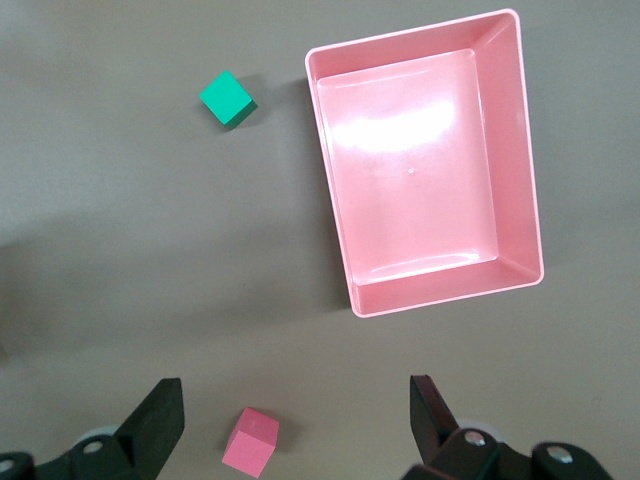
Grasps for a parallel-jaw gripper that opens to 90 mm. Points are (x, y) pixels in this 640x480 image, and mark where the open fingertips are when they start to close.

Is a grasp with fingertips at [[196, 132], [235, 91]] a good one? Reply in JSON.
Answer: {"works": false, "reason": "finger_hits_object"}

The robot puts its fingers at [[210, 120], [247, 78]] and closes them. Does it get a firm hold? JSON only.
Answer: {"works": true}

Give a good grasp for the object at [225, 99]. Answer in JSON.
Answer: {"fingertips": [[211, 119], [250, 83]]}

